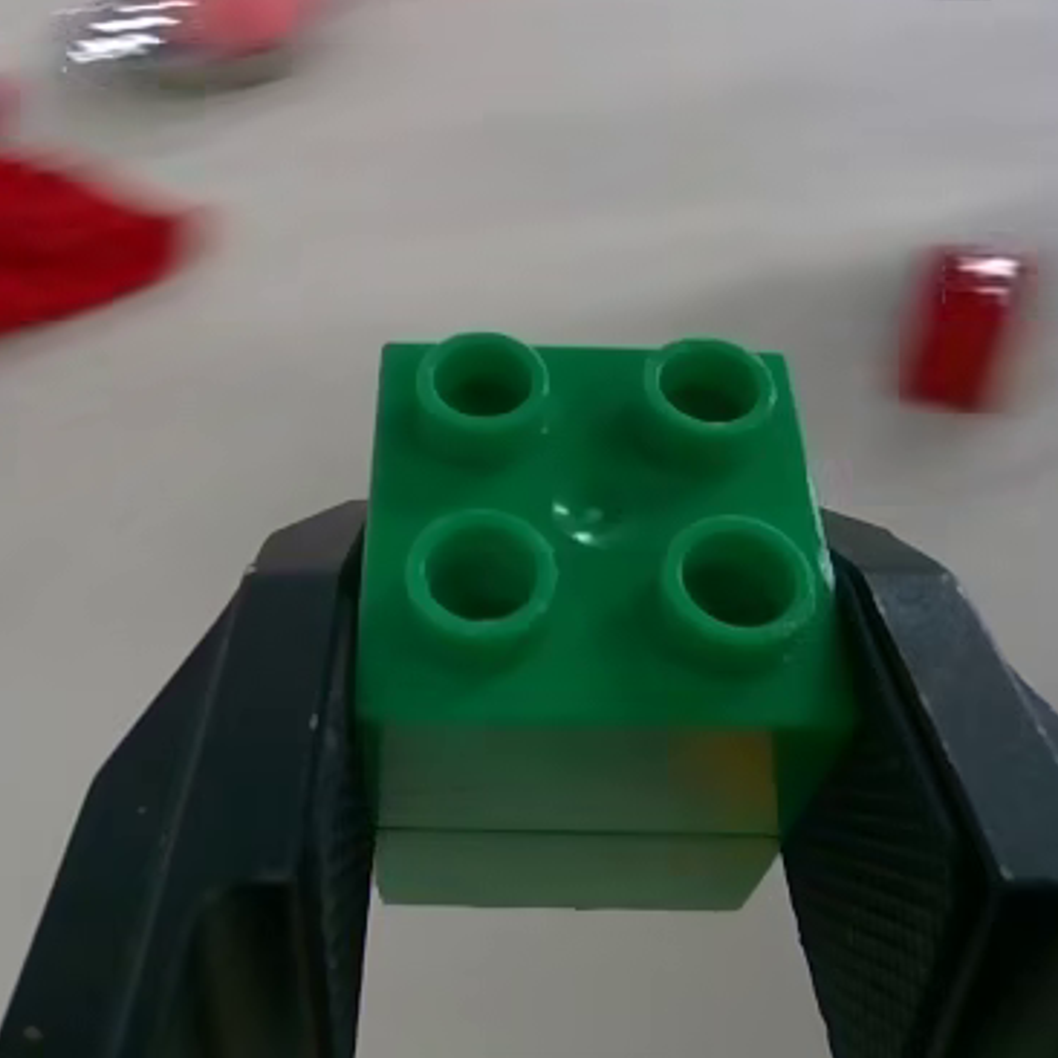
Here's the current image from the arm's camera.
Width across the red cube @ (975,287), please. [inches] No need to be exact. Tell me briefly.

The red cube @ (975,287) is approximately 1 in in width.

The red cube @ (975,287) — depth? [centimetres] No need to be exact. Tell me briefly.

From where the picture was taken, the red cube @ (975,287) is about 33 cm away.

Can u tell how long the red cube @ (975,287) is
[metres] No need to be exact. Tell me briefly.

At full length, the red cube @ (975,287) measures close to 0.05 m.

